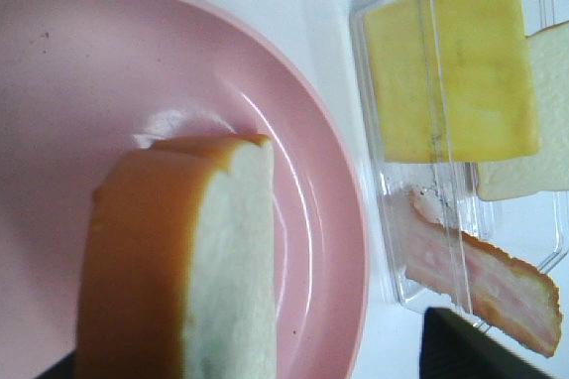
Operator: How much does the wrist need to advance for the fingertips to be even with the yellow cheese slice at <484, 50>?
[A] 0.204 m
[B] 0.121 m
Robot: [B] 0.121 m
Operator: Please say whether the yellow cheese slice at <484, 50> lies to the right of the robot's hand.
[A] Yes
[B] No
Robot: [A] Yes
